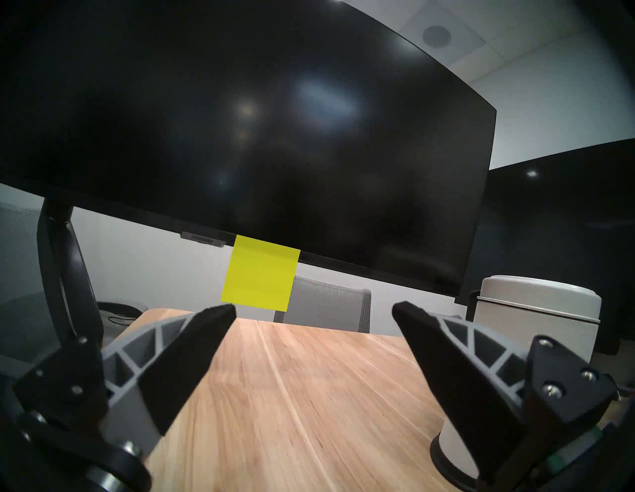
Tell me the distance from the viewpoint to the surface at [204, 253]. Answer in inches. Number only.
96.1
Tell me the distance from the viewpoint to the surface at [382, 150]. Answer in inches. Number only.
12.4
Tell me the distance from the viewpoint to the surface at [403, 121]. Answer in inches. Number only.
12.6
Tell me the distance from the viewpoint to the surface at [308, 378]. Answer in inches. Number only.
18.5
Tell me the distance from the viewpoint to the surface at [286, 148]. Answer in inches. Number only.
10.7
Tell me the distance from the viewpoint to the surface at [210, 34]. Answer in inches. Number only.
8.8
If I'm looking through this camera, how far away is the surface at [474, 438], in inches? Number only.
2.2
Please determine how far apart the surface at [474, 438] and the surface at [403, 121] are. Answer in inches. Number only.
14.1
